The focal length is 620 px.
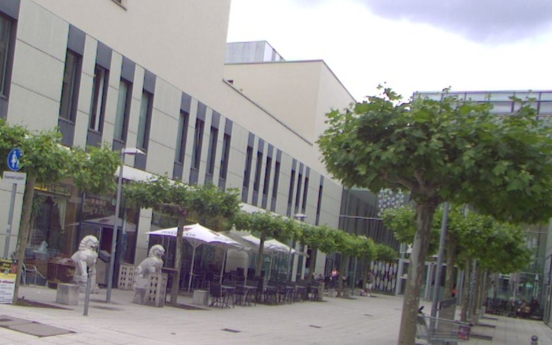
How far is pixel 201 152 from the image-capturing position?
28.9 m

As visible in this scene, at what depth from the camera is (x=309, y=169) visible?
45166 mm

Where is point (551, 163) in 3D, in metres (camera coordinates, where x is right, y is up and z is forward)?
(3.49, 0.07, 8.95)

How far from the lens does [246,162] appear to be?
112 ft

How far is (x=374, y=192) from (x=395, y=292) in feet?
143

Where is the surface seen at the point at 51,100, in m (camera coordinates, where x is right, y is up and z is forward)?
(-6.93, 2.20, 18.72)

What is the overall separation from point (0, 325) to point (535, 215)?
8.41 meters

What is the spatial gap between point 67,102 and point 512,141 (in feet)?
56.1

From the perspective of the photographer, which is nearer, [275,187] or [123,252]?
[123,252]

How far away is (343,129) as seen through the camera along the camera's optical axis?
10148 millimetres

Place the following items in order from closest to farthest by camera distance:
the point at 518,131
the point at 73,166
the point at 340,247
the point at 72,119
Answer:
the point at 518,131 → the point at 73,166 → the point at 72,119 → the point at 340,247

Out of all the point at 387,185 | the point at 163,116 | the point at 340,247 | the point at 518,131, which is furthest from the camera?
the point at 340,247

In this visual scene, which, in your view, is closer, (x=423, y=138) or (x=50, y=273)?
(x=423, y=138)

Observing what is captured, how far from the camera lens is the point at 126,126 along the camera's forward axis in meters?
23.0

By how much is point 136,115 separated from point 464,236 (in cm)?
1278

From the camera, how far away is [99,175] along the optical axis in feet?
41.9

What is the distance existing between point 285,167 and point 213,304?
19.4 meters

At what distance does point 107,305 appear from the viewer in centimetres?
1536

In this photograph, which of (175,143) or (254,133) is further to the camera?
(254,133)

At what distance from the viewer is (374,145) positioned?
8816mm

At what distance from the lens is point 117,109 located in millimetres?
22238

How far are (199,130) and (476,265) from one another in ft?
43.4

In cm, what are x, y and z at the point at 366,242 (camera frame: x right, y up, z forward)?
(545, -424, 3991)
